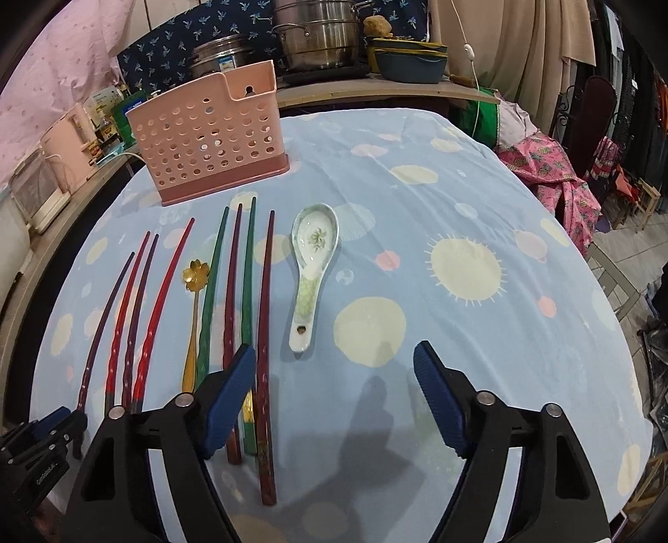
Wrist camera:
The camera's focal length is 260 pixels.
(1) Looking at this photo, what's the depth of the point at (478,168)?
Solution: 276mm from the camera.
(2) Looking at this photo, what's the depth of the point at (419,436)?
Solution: 118mm from the camera.
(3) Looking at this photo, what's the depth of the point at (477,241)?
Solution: 197mm from the camera.
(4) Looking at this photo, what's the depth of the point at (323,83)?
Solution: 611mm from the camera.
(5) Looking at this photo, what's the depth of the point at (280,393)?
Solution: 140mm from the camera.
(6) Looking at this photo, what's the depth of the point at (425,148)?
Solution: 312mm from the camera.
